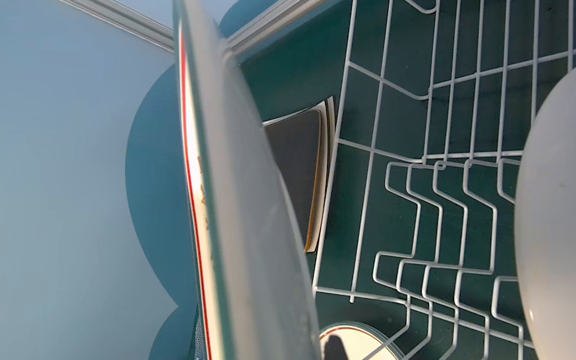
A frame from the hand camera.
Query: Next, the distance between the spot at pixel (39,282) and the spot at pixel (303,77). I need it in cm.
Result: around 60.9 cm
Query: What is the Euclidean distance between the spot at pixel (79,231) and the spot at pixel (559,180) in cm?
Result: around 77.0 cm
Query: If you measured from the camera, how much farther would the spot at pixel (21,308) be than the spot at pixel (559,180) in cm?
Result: around 49.0 cm
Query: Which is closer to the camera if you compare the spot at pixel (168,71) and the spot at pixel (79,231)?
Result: the spot at pixel (79,231)
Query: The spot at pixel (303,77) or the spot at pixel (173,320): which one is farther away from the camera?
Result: the spot at pixel (173,320)
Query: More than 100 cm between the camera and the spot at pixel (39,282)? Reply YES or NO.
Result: NO
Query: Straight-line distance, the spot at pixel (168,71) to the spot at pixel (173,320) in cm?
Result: around 55.2 cm
